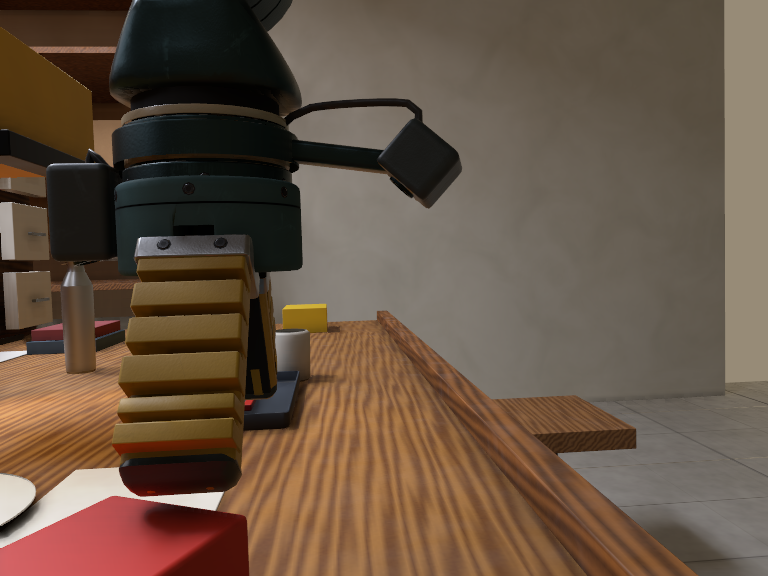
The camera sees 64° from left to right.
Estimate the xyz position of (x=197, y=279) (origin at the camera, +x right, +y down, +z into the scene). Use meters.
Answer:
(-0.063, -0.003, 0.207)

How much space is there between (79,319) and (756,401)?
165.02 inches

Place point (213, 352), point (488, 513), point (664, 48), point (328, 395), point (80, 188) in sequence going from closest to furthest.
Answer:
point (213, 352) → point (80, 188) → point (488, 513) → point (328, 395) → point (664, 48)

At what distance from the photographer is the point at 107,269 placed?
375.8 centimetres

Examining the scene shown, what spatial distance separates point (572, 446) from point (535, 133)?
2749 millimetres

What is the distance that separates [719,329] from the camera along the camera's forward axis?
13.809 feet

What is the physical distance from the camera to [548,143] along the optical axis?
13.265ft

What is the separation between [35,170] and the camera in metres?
0.817

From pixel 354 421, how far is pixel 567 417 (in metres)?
1.225

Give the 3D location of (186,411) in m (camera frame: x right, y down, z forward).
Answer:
(-0.057, 0.036, 0.178)

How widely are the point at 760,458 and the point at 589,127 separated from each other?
7.332 feet

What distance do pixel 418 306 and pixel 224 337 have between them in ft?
12.581

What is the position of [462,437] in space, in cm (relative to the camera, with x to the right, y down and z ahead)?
(10.0, 19.0, 77.8)

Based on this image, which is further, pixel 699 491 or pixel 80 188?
pixel 699 491

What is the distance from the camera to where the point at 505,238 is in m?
4.045

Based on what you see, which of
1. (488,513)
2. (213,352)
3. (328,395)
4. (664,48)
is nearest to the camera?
(213,352)

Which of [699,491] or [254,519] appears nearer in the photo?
[254,519]

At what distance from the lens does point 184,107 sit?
0.210 meters

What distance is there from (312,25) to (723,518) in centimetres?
343.7

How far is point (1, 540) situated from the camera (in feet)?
1.682

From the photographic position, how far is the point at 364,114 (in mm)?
3926

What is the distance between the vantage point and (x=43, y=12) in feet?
12.004

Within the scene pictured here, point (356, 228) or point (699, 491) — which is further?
point (356, 228)
